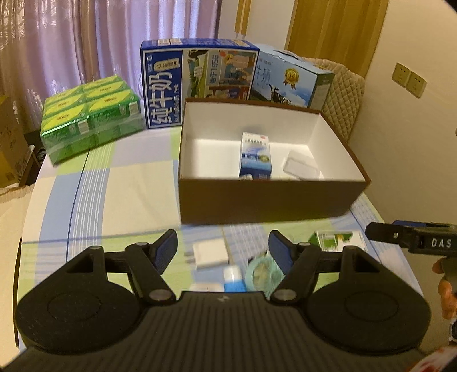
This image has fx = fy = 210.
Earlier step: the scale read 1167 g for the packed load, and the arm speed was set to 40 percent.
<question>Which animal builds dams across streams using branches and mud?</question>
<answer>Beavers build dams from branches and mud.</answer>
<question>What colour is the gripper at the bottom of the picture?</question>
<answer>Black</answer>
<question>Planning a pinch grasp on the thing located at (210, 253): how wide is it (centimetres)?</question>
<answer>5.3 cm</answer>
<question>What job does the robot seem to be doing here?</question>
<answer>It seems to be moving small items between the table and an open box.</answer>
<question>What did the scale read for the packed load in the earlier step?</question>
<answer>The scale read 1167 g.</answer>
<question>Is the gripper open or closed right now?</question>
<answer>The gripper looks open, with a gap between its two sides.</answer>
